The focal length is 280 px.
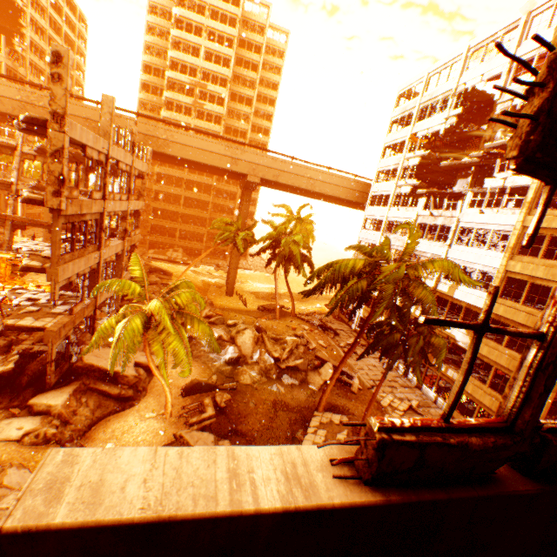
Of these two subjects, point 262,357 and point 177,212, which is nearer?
point 262,357

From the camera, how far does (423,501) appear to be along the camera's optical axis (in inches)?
71.7

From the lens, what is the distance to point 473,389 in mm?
19719

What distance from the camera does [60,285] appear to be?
42.1ft

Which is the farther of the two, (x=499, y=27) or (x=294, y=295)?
(x=294, y=295)

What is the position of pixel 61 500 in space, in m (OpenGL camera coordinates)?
(-1.07, -1.09, -1.37)

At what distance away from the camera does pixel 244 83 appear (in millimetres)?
56094

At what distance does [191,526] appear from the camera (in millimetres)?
1441

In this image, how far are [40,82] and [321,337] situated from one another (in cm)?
6156

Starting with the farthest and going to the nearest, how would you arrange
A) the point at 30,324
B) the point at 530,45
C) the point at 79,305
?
1. the point at 530,45
2. the point at 79,305
3. the point at 30,324

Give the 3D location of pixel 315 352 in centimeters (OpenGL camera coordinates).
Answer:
(331, -658, -2492)

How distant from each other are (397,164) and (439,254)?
13.6m

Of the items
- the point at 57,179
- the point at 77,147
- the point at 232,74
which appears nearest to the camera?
the point at 57,179

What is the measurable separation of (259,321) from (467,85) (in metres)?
28.1

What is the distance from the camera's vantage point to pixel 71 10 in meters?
52.3

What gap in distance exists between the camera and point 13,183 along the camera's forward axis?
78.5 ft

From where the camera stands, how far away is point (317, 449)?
2.02 metres

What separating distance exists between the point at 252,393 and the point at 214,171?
31.9m

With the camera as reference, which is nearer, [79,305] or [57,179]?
[57,179]

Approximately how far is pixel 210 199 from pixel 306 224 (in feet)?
62.7

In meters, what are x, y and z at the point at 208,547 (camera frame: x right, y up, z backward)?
(-0.38, -1.46, -1.50)

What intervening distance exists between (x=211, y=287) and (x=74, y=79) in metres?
53.6

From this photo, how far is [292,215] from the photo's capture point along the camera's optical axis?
4662cm
